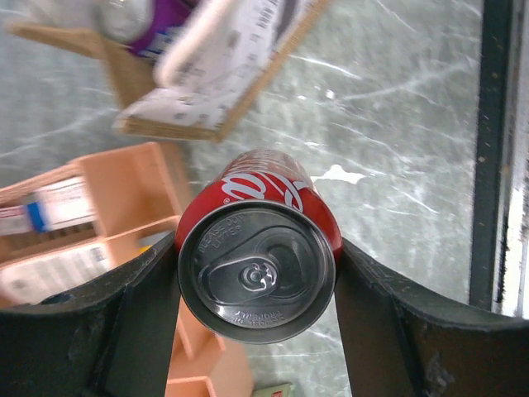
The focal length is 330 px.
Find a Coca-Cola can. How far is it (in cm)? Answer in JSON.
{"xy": [259, 239], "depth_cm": 10.9}
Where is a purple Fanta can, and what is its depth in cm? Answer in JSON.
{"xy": [145, 25], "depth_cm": 24.3}
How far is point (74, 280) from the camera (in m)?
0.404
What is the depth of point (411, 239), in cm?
33.2
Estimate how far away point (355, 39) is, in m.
0.311
